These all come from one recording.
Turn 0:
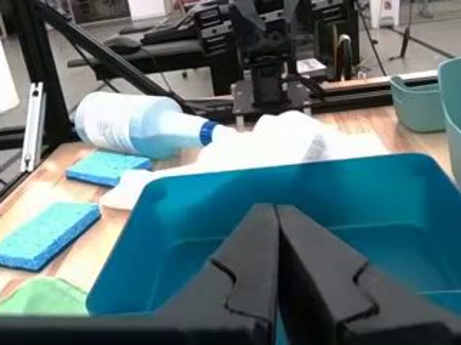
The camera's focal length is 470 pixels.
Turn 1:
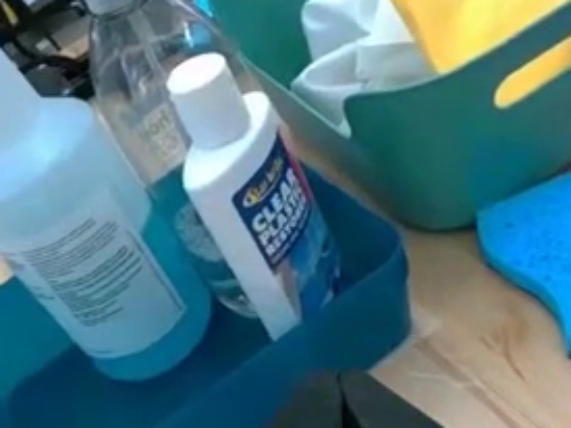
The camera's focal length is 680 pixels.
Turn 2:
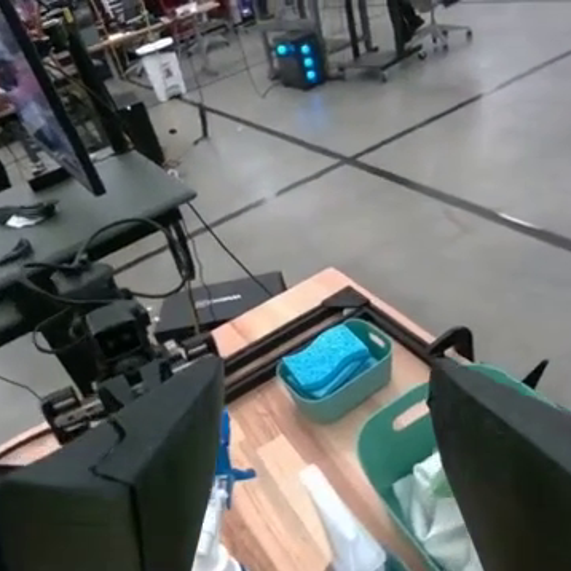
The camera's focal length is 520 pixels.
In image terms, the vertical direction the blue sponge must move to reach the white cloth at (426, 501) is down.
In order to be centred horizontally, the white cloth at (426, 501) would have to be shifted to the left.
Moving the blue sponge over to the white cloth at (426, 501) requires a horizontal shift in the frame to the right.
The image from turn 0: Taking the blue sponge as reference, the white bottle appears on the right side in the photo.
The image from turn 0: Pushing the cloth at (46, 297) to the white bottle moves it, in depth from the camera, farther
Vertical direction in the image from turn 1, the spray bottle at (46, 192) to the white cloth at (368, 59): up.
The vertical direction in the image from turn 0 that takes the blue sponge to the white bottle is up.
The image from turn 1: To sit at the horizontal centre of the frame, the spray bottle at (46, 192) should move right.
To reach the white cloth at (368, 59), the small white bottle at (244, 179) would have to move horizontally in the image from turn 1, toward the right.
